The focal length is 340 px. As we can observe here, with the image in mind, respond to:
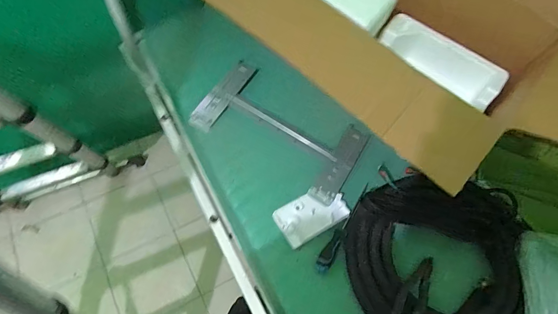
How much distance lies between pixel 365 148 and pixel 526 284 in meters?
0.44

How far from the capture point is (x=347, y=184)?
2.778 ft

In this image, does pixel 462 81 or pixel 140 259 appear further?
pixel 140 259

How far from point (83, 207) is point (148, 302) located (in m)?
0.51

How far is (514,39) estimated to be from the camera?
33.66 inches

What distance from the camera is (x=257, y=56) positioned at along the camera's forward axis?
959 mm

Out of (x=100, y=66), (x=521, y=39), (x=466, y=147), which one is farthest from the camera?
(x=100, y=66)

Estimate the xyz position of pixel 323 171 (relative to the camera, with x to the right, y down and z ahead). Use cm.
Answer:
(10.9, 3.6, 84.2)

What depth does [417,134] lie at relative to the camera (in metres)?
0.64

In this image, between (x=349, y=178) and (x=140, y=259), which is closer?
(x=349, y=178)

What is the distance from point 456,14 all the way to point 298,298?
827 millimetres

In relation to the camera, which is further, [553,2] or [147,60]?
[147,60]

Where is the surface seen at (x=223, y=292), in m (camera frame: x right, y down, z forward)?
(-0.211, 0.517, 1.309)

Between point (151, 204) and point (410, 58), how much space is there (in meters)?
1.15

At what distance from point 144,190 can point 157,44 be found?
744 mm

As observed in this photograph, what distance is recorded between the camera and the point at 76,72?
1257 millimetres

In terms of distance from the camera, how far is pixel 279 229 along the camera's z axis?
0.79 metres

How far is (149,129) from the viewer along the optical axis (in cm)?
163.6

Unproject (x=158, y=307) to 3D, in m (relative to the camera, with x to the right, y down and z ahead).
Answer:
(-0.458, 0.571, 1.308)

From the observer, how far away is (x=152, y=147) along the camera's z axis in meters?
1.62

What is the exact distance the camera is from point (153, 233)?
4.688 ft

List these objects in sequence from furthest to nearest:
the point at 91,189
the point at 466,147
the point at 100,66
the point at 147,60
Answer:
the point at 91,189 → the point at 100,66 → the point at 147,60 → the point at 466,147

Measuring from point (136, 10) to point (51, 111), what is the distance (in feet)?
1.64
